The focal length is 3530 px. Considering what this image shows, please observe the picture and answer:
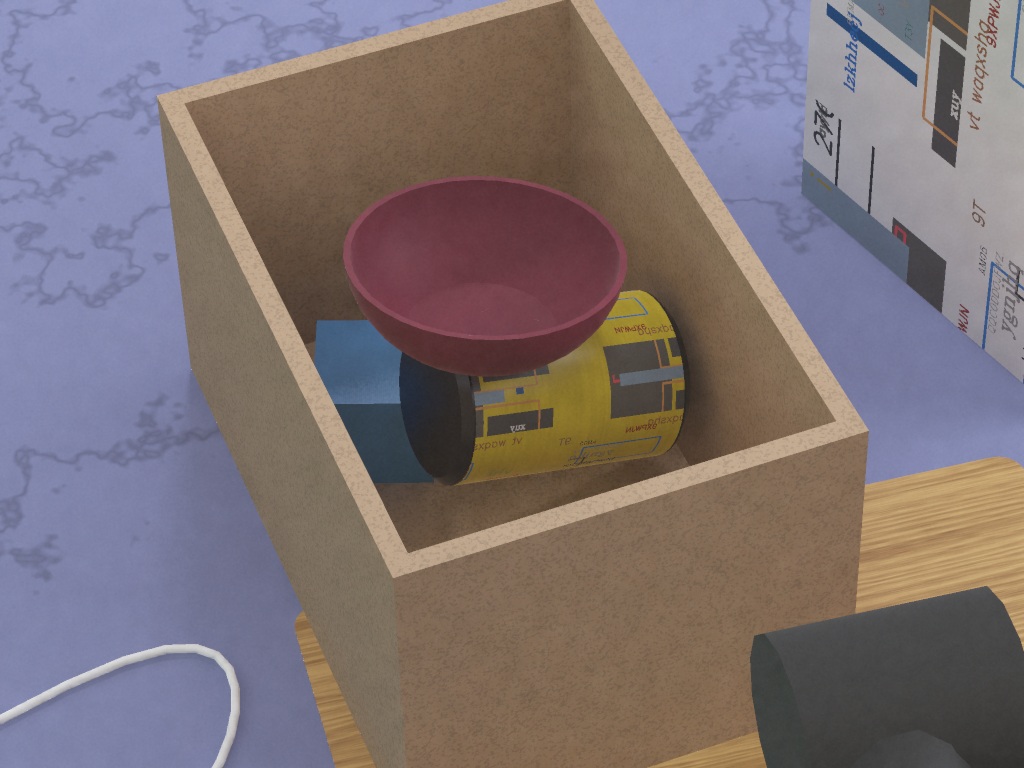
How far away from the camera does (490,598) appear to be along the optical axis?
1.377 metres

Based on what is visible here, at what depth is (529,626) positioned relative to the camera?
1398 millimetres

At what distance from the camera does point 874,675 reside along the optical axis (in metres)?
1.064

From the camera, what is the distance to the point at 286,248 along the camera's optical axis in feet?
5.317

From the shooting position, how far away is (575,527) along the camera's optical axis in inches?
53.80

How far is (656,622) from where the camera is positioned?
1427mm

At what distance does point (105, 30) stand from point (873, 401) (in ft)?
1.533

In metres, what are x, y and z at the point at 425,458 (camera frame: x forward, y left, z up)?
(1.539, 0.038, -0.032)

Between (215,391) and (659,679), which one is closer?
(659,679)

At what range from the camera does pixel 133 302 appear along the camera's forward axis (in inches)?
66.75

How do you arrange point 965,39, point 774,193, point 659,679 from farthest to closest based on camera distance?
point 774,193, point 965,39, point 659,679

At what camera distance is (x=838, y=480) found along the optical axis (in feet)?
4.620

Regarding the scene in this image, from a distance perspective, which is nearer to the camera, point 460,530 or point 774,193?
point 460,530

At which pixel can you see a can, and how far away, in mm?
(555, 403), 1512 mm

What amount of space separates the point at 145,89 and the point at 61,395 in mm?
217

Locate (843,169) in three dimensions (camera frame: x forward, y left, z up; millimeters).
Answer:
(1693, -159, 103)

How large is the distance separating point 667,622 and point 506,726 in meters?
0.078

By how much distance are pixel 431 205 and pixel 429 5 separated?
0.339 meters
